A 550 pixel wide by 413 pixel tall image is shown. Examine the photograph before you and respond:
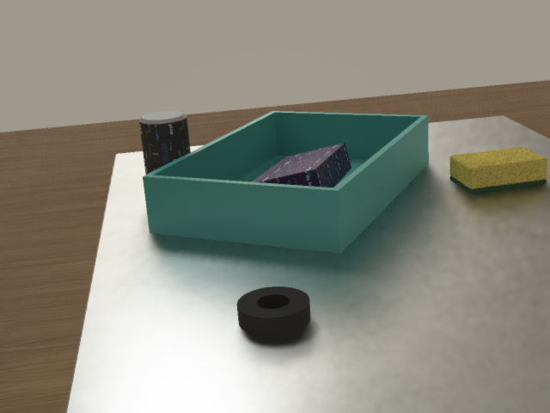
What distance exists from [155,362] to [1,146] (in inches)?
189.02

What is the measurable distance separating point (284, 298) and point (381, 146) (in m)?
0.537

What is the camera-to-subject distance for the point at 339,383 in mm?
669

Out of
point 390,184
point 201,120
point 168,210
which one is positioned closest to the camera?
point 168,210

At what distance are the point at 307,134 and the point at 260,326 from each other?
2.017ft

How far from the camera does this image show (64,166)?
182.19 inches

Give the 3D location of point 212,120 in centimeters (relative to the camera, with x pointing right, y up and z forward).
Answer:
(-42.0, 58.2, 553.5)

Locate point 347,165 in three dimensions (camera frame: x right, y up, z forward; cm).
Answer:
(10.0, 5.6, 113.6)

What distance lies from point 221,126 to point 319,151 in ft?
13.930

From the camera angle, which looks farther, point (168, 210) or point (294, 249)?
point (168, 210)

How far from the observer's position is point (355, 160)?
1.293 metres

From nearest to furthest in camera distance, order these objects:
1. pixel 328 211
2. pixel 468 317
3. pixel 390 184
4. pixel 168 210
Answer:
pixel 468 317
pixel 328 211
pixel 168 210
pixel 390 184

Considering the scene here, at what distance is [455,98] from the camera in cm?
565.8

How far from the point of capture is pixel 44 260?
128.08 inches

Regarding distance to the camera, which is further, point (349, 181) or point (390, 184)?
point (390, 184)

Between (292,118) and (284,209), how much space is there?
402mm

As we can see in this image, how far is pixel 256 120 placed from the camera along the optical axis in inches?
50.48

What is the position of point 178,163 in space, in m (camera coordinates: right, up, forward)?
(-0.127, 0.057, 1.079)

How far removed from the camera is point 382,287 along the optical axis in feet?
2.754

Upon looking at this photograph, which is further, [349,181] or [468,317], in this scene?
[349,181]

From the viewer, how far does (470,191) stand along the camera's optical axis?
3.627 feet

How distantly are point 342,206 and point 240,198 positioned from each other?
12.5 centimetres

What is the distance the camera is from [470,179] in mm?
1100
